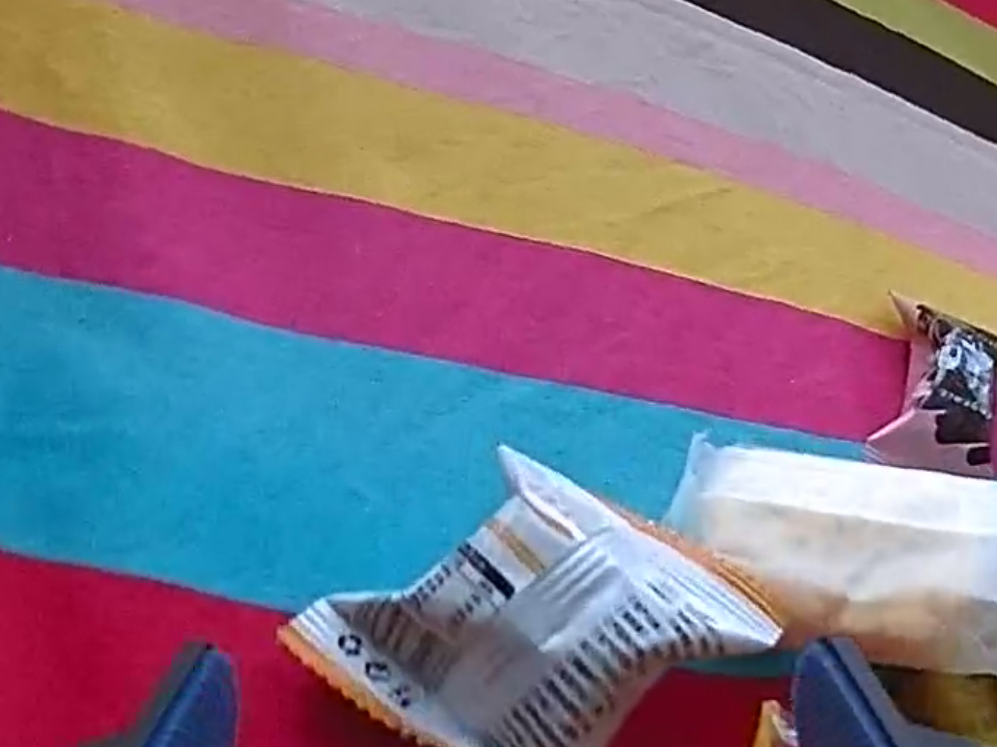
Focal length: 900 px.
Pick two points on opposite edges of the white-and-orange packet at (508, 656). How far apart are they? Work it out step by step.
Physical size ~ 5.2 cm
Endpoints: (421, 744), (641, 525)
Size in pixels = sqrt((641 - 421)**2 + (744 - 525)**2) = 310 px
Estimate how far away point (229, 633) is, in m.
0.154
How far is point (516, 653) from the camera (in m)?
0.136
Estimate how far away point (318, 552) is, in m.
0.167
